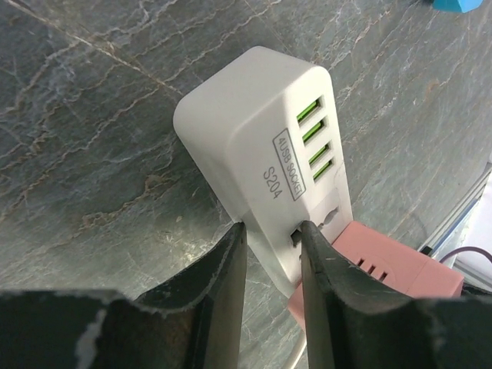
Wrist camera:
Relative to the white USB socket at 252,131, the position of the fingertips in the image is lower.
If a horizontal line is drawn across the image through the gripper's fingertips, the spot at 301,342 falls below it.
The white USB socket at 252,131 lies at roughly 4 inches from the camera.
